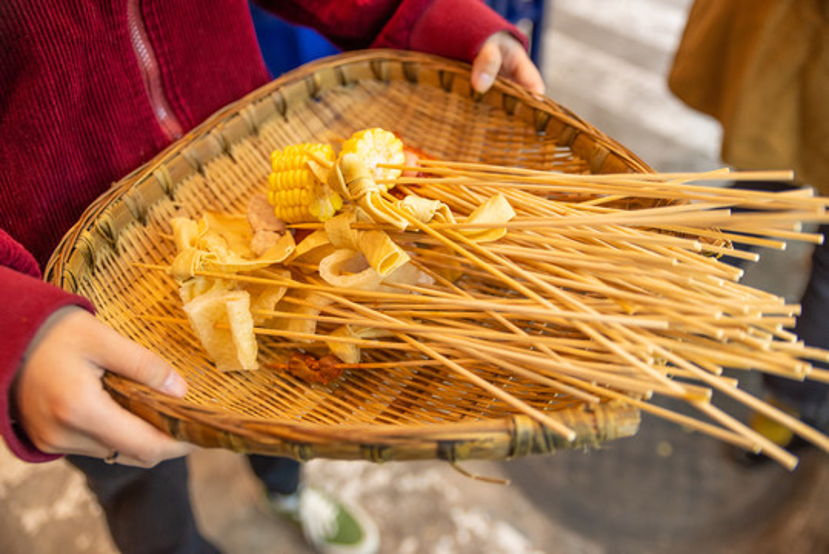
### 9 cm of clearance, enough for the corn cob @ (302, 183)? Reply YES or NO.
YES

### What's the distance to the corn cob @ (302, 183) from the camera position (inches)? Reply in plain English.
The corn cob @ (302, 183) sits 19.6 in from the camera.

